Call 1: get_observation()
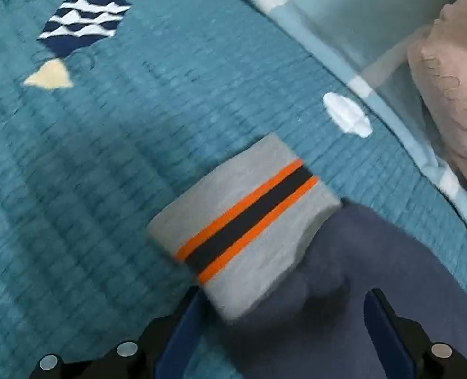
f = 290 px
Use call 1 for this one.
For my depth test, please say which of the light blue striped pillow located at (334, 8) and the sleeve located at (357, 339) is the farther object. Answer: the light blue striped pillow
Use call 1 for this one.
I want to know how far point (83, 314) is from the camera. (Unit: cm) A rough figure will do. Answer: 10cm
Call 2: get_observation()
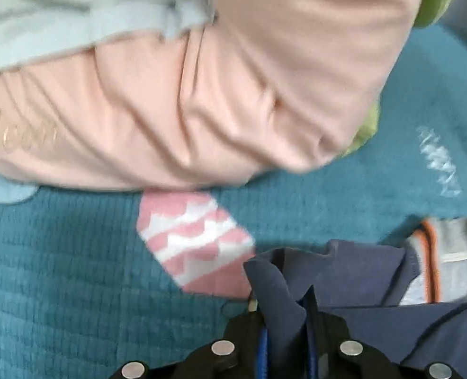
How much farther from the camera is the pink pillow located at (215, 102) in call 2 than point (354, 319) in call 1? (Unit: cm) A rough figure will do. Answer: 3cm
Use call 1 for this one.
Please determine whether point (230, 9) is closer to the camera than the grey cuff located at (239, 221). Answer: no
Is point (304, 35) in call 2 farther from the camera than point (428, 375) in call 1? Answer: yes
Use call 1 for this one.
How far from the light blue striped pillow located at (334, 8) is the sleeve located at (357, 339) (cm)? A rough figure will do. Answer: 25cm
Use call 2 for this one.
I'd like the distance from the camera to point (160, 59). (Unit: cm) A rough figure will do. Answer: 14cm
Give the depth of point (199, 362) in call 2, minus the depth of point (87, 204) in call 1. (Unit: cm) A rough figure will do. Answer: -5cm
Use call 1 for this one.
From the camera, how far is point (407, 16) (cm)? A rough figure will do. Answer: 19cm
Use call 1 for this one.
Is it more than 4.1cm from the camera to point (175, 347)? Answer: yes
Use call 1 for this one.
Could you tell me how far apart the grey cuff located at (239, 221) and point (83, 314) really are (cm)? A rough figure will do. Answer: 8cm
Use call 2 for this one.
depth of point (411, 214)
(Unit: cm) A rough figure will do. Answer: 23cm
